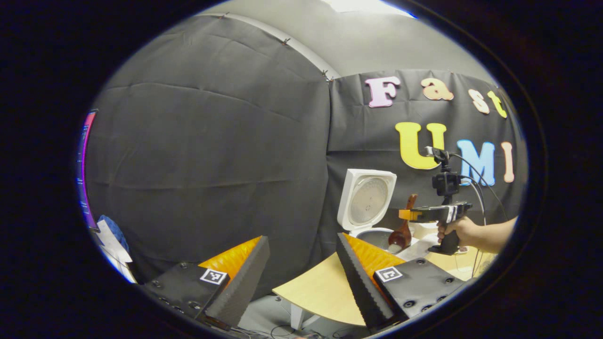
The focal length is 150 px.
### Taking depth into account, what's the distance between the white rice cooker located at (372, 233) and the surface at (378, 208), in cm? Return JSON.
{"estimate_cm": 12.2}

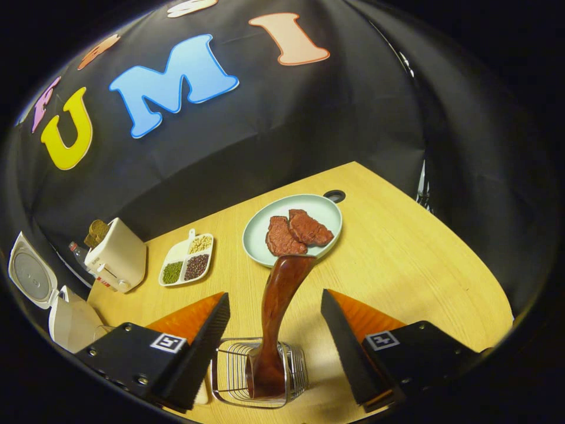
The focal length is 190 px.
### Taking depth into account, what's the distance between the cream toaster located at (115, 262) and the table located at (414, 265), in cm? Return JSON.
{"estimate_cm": 65.1}

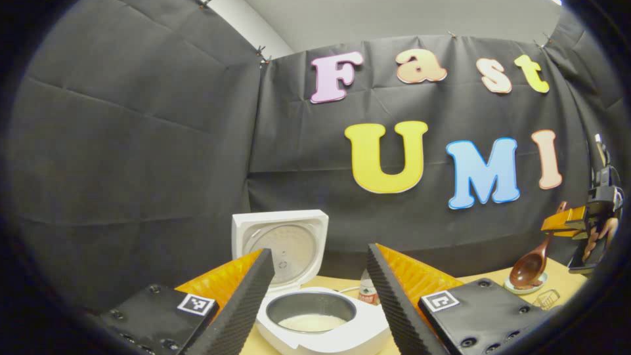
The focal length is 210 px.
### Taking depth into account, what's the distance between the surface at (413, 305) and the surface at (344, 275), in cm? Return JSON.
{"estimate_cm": 88.7}

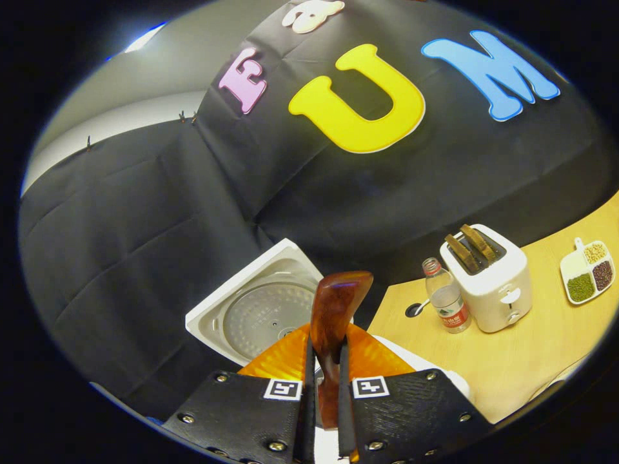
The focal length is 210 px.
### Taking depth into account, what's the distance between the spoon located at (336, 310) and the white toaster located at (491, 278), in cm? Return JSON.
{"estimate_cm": 31.7}

